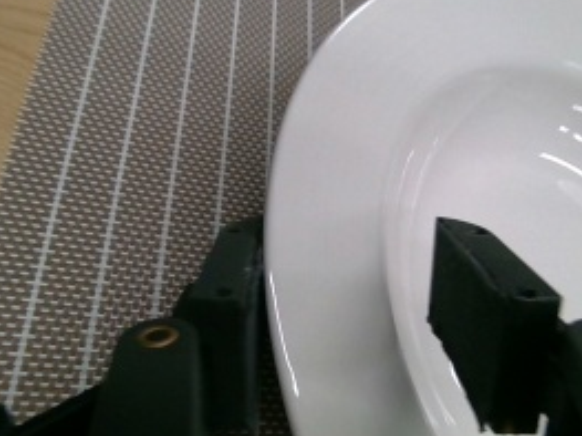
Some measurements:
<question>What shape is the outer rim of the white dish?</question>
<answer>The visible part of its rim is curved, like part of a circle.</answer>
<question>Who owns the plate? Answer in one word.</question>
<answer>Unknown</answer>
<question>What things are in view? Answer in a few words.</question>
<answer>White plate, striped woven mat, wooden surface, black gripper fingers</answer>
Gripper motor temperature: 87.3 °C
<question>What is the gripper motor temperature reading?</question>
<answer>The gripper motor temperature reads 87.3 °C.</answer>
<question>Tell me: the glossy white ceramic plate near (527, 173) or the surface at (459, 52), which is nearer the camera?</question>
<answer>the surface at (459, 52)</answer>
